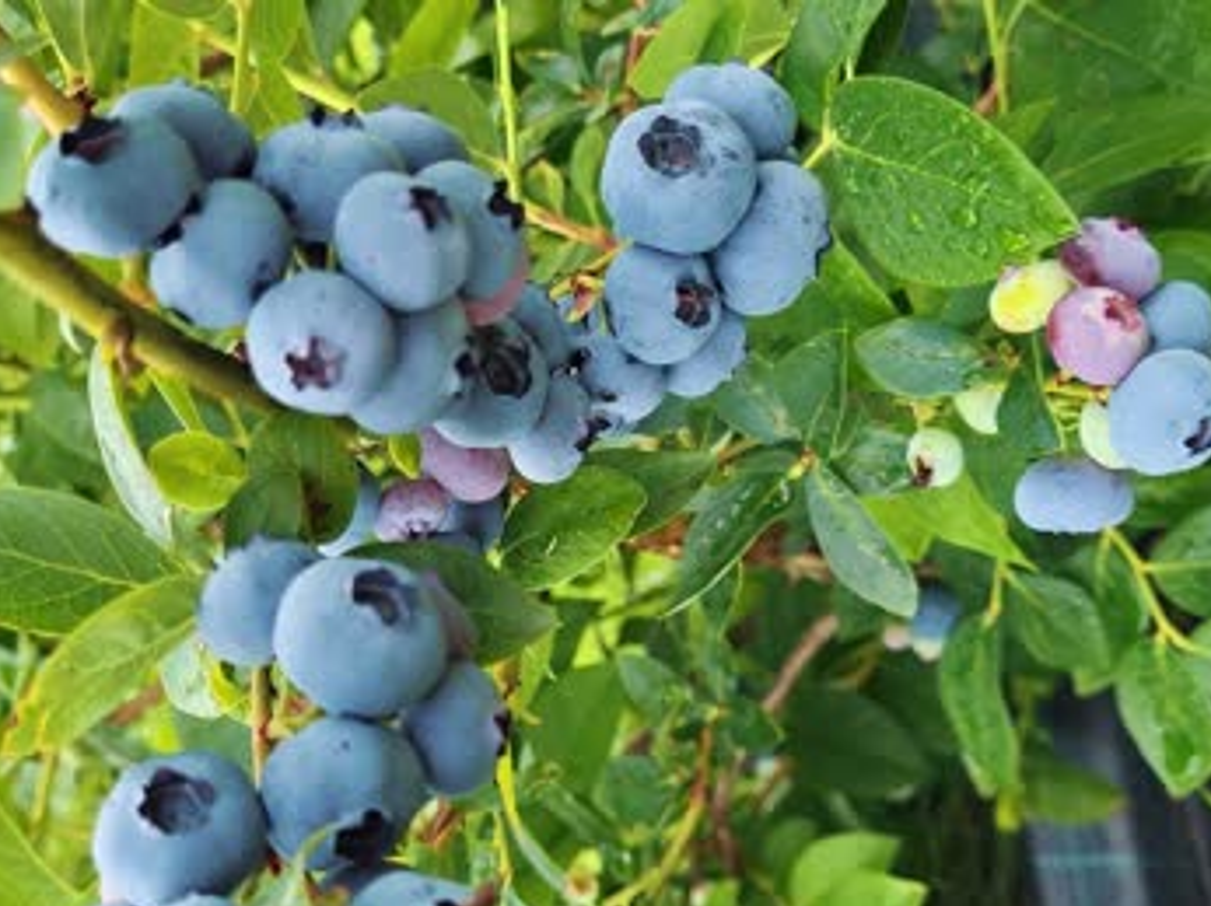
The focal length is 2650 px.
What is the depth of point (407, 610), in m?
0.251
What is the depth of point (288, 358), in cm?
24.9
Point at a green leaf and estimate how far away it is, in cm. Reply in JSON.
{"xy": [29, 557], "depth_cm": 29.4}
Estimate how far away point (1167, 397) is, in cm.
32.9
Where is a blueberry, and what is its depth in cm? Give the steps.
Position in the image: (176, 830)
Endpoints: (96, 865), (257, 799)
Size in the image = √((257 - 96)² + (865 - 799)²) = 174 px
Real size ≈ 1.6 cm
Depth = focal length × real size / size in the image = 2650 × 1.6 / 174 = 24.4 cm
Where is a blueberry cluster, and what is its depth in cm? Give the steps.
Position in the image: (1121, 362)
Endpoints: (1114, 218), (1118, 522)
Size in the image = √((1118 - 1114)² + (522 - 218)²) = 304 px
Real size ≈ 3.9 cm
Depth = focal length × real size / size in the image = 2650 × 3.9 / 304 = 34.0 cm
